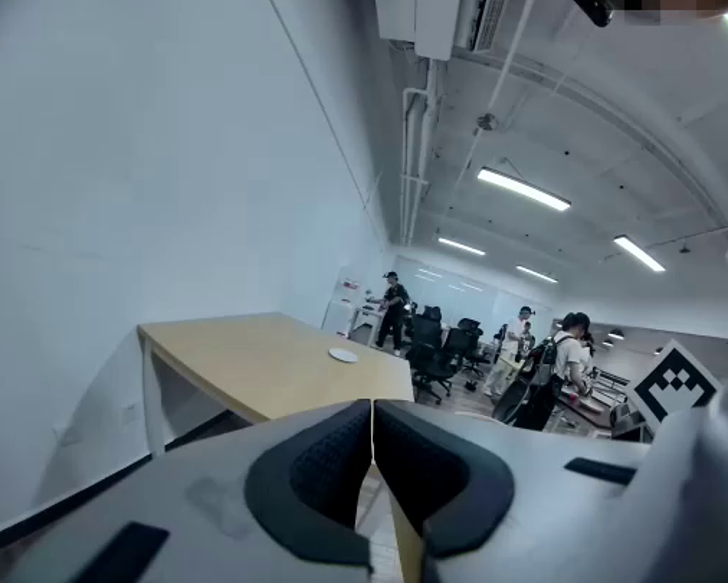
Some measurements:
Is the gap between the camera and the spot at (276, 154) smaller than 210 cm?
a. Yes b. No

a

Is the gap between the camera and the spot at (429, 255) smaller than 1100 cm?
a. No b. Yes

b

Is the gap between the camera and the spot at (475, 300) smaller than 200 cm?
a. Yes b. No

b

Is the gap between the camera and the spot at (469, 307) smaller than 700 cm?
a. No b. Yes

b

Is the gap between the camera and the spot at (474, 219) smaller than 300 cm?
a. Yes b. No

b

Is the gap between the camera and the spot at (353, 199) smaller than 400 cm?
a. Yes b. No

a

